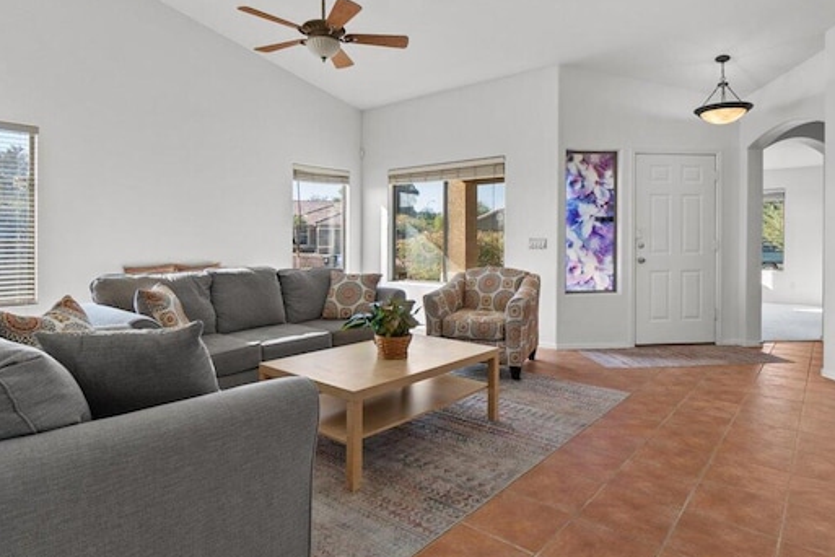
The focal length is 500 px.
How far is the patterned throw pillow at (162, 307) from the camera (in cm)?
305.7
